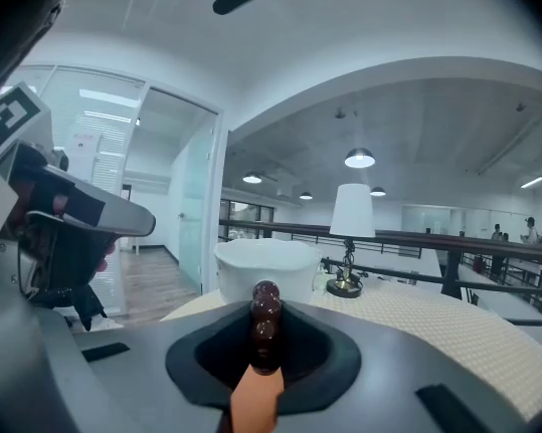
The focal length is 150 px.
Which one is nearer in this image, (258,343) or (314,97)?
(258,343)

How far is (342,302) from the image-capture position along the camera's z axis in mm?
395

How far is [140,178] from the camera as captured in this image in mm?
3129

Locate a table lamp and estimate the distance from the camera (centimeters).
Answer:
[353, 225], 44.4 centimeters

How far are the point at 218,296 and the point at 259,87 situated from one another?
2.148 m

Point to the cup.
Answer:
[266, 264]

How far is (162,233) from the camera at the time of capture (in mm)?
3693

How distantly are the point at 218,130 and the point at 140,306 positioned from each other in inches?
86.57

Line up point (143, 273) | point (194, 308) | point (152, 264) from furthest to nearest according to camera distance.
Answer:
point (152, 264), point (143, 273), point (194, 308)

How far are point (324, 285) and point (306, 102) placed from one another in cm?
150.4

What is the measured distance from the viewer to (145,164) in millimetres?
3161

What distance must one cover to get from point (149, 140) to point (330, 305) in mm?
4897

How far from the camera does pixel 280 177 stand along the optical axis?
4860 mm

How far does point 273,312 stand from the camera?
0.287 ft

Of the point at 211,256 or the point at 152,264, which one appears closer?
the point at 211,256

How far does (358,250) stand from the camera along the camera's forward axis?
475.7cm

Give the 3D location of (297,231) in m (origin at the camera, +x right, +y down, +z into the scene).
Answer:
(0.194, 0.111, 1.111)

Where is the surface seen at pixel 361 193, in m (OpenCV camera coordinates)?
(0.290, -0.078, 0.449)

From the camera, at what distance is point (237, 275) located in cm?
11.4
